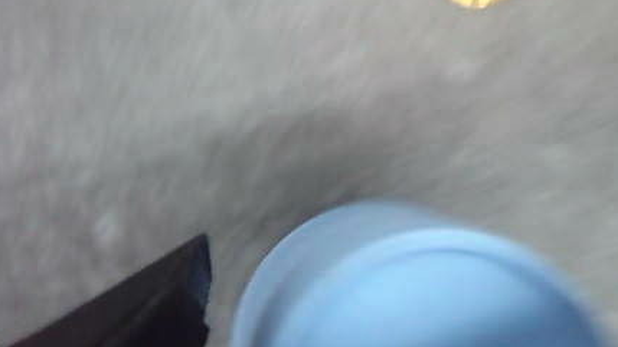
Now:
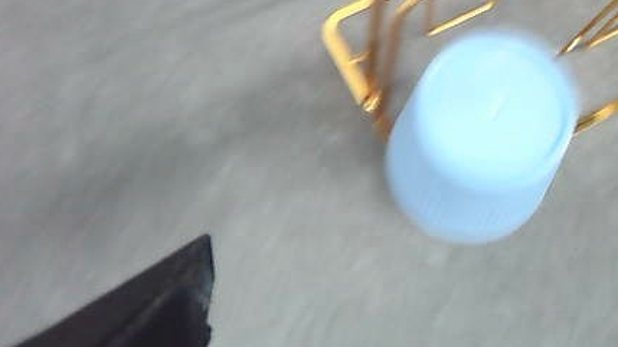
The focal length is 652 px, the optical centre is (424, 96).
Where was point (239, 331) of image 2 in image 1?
[136, 130]
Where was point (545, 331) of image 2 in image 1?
[613, 199]
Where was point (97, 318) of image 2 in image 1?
on the gripper
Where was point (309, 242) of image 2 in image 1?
[266, 18]
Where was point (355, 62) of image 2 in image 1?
out of view
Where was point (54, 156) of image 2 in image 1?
out of view
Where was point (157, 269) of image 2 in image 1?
on the gripper
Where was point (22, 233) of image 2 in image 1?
out of view
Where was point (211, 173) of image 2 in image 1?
out of view
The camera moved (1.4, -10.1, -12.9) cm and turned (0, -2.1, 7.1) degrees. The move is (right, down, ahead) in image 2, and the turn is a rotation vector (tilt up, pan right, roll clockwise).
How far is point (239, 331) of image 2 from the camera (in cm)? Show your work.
In image 1: (136, 130)
Lens distortion: small
Without the rotation = (136, 130) rotated by (0, 2.1, -7.1) degrees = (170, 163)
Disparity in y = 163 − 331 = -168 px
Pixels from centre = 163 − 96 = 67 px
Depth = (focal length × move down − pixels from centre × move ahead) / disparity = (652 × (-10.1) − 67 × (-12.9)) / (-168) = (-6585.2 − (-864.3)) / (-168) = -5720.9 / (-168) = 34.1 cm
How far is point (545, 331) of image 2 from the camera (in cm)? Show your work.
In image 1: (613, 199)
Lens distortion: small
Without the rotation = (613, 199) rotated by (0, 2.1, -7.1) degrees = (651, 174)
Disparity in y = 174 − 331 = -157 px
Pixels from centre = 174 − 96 = 78 px
Depth = (focal length × move down − pixels from centre × move ahead) / disparity = (652 × (-10.1) − 78 × (-12.9)) / (-157) = (-6585.2 − (-1006.2)) / (-157) = -5579 / (-157) = 35.5 cm
